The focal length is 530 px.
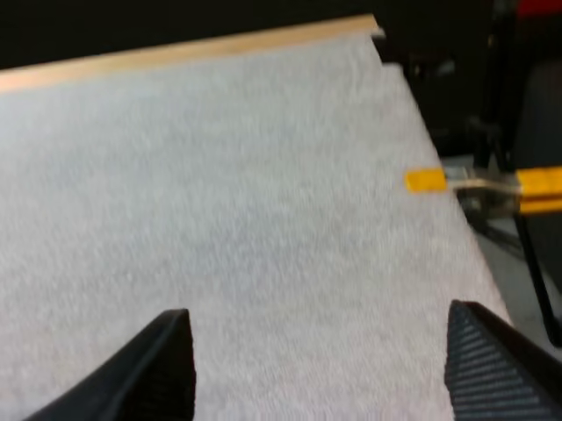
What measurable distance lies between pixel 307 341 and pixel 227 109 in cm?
27.4

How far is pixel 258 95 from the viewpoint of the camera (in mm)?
544

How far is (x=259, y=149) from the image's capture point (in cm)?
48.1

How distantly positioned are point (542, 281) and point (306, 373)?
72.0cm

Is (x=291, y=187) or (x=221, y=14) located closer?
(x=291, y=187)

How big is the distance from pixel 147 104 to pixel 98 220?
0.533ft

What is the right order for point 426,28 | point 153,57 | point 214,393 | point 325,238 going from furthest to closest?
point 426,28 > point 153,57 > point 325,238 > point 214,393

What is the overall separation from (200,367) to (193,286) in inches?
2.49

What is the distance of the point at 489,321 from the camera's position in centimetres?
10.2

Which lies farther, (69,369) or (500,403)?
(69,369)

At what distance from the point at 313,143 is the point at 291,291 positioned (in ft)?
0.527

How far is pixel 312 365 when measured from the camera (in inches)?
13.27

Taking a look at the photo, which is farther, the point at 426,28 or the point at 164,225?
the point at 426,28

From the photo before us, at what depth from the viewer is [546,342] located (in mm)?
877

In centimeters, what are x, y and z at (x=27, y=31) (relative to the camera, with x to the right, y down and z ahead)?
(-38.8, -28.1, 80.4)

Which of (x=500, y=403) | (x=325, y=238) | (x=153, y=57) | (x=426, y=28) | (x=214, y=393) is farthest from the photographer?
(x=426, y=28)

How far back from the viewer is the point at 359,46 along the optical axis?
58.3 centimetres

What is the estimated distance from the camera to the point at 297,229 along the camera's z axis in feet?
1.345

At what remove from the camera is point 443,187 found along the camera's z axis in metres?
0.423

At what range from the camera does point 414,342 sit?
34.1 centimetres

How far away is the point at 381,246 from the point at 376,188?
0.200 feet

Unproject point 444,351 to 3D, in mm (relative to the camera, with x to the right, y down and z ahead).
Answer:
(97, 82, 334)

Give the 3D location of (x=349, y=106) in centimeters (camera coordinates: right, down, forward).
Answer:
(5.9, -10.7, 51.1)
